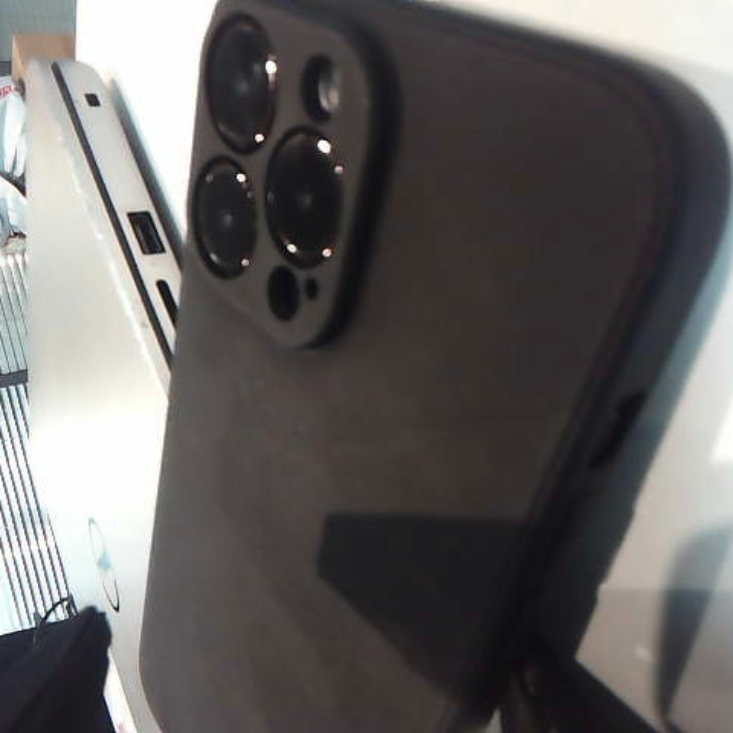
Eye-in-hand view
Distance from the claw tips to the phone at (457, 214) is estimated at 6.1 cm.
